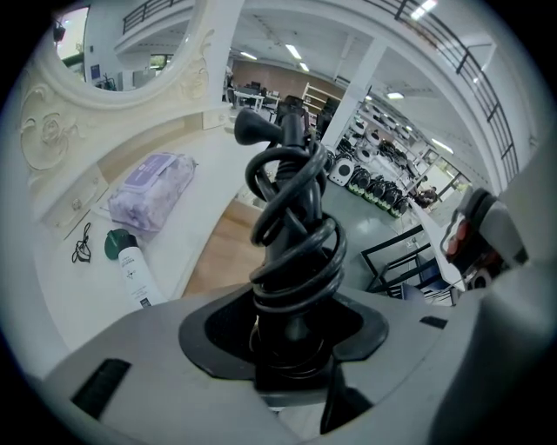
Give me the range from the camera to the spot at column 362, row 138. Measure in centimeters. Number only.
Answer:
194.3
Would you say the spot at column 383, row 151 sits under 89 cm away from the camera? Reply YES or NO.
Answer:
NO
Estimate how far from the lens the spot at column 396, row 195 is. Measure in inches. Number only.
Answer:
74.7
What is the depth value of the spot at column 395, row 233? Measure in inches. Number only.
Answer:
70.2
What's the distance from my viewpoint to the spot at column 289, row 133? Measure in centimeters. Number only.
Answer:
8.4
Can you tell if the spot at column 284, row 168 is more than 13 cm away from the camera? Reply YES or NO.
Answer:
NO
